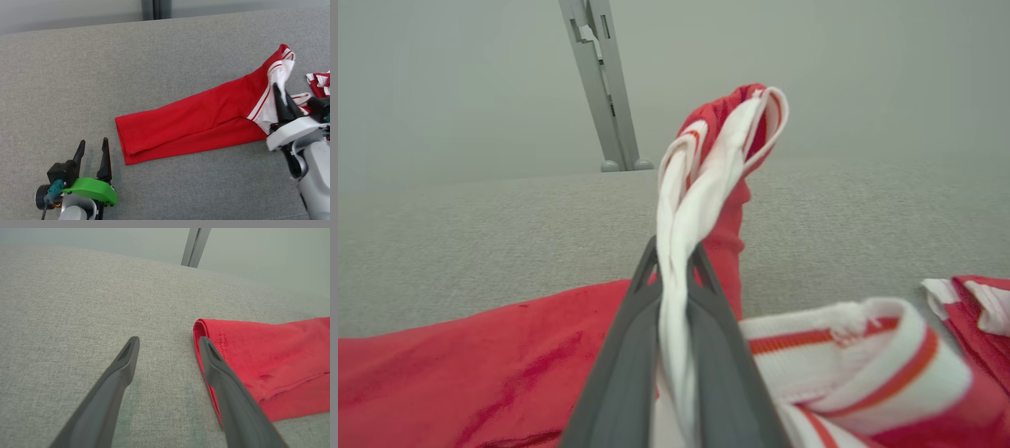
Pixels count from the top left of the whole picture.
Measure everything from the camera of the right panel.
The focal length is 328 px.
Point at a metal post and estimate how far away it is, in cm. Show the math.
Location: (596, 73)
Opposite edges: (581, 79), (623, 69)
Size in pixels = √((623 - 581)² + (79 - 69)²) = 43 px
True size ≈ 7.9 cm
Depth = focal length · true size / size in pixels = 328 · 7.9 / 43 = 60.3 cm
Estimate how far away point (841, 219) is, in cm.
25.4
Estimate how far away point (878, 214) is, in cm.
25.2
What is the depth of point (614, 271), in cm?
24.3
